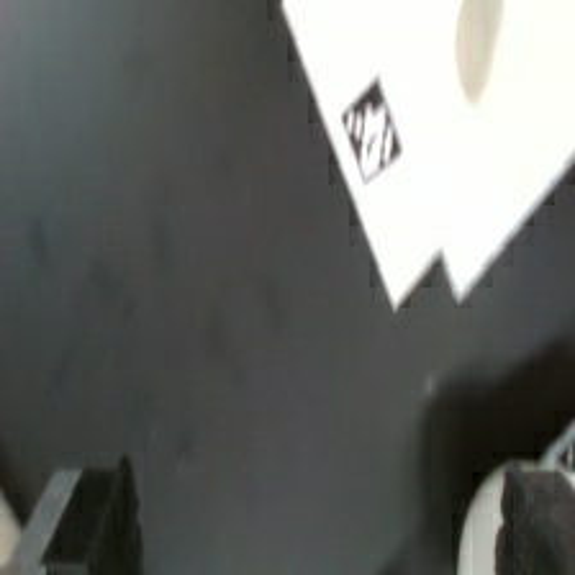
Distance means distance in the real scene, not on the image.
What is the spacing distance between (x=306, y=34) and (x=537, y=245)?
0.122m

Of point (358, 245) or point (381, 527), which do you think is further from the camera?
point (381, 527)

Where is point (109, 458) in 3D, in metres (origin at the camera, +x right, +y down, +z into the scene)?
(-0.090, 0.048, 0.200)

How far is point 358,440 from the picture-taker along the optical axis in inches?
8.05

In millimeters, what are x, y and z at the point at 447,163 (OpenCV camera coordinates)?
(71, -30, 184)

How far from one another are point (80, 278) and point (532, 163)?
0.681 ft

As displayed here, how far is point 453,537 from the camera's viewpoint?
0.707 ft

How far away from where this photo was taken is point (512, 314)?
19.7 centimetres

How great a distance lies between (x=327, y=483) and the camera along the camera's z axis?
20.8 centimetres

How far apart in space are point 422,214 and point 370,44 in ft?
0.161

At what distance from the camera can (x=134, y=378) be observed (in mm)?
194

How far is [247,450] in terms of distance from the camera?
0.203m

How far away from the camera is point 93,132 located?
177 mm

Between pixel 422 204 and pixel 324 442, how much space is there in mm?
81

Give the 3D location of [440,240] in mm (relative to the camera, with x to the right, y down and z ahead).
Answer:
(69, -11, 189)

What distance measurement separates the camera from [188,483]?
0.204 meters

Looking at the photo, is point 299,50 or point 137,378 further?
point 137,378

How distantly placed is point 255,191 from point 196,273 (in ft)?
0.115

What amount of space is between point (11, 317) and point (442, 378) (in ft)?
0.673

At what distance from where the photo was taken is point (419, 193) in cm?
18.5

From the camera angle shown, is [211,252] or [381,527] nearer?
[211,252]
